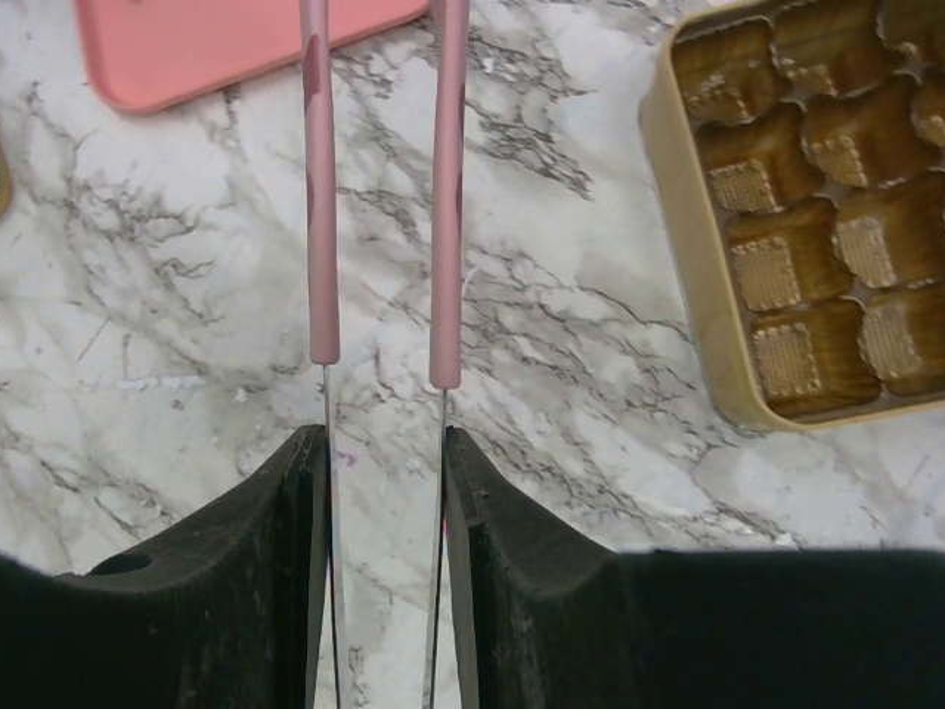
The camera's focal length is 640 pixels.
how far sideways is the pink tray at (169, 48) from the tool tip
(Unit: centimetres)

left by 13.6 cm

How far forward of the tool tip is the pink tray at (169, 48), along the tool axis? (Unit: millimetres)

300 mm

